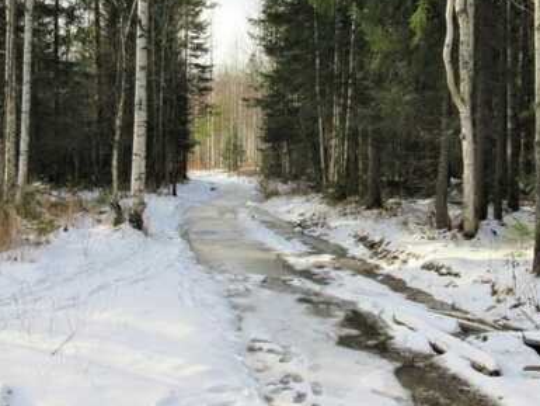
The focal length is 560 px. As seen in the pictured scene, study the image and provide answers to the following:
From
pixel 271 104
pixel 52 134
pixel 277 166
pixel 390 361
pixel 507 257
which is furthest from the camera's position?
pixel 277 166

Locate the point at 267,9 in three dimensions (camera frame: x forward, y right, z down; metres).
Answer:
(26.52, -0.13, -9.27)

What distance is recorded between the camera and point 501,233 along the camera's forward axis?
1147 centimetres

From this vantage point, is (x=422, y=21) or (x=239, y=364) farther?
(x=422, y=21)

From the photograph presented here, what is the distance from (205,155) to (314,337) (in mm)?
71277

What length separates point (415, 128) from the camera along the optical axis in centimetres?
1304

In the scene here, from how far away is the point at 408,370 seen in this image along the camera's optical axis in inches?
211

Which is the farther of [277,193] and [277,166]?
[277,166]

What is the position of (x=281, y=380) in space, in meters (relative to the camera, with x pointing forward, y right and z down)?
(5.00, 0.10, 1.56)

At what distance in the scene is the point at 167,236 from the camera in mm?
14173

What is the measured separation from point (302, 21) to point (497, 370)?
18786mm

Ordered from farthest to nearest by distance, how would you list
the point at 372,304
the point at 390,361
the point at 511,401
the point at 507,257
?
the point at 507,257, the point at 372,304, the point at 390,361, the point at 511,401

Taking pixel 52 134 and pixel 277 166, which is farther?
pixel 277 166

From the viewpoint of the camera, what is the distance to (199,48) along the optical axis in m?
35.9

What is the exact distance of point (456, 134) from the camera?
1262 centimetres

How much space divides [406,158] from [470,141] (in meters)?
8.19

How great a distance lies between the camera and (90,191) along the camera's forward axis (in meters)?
24.0

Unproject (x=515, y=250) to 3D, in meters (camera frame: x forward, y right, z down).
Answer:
(9.61, 4.28, 0.83)

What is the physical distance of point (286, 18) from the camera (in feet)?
72.1

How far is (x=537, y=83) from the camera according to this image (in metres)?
8.00

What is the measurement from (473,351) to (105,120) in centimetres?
2374

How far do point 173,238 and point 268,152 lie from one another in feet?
87.9

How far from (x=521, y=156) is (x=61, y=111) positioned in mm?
17560
